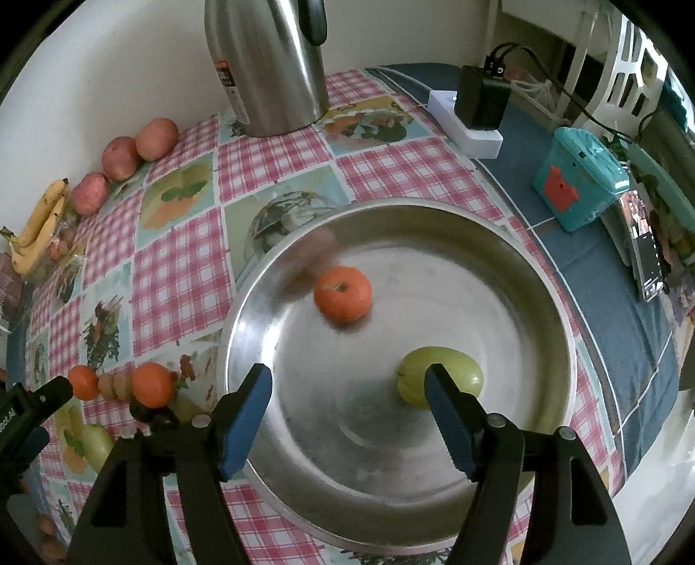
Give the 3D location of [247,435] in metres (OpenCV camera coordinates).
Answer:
(-0.034, 0.047, 0.078)

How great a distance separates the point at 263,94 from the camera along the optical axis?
0.217 m

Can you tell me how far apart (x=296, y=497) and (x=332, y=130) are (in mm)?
341

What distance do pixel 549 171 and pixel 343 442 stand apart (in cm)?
29.2

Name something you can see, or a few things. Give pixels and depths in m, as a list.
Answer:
- orange (343, 294): 0.161 m
- metal bowl (278, 491): 0.120 m

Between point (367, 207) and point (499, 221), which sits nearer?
point (367, 207)

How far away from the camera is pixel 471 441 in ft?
0.204

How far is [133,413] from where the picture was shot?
0.154 metres

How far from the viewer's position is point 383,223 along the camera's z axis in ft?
0.598

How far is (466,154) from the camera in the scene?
0.759 ft

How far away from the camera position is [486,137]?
210 mm

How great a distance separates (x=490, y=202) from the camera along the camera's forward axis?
0.210 metres

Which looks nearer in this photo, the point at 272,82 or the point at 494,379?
the point at 494,379

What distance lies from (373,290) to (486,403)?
4.46 inches

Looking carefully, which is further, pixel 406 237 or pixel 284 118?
pixel 284 118

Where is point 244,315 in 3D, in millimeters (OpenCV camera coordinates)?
(-64, 11, 160)

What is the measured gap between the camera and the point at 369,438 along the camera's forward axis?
6.07 inches

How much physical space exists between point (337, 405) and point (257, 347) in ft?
0.213
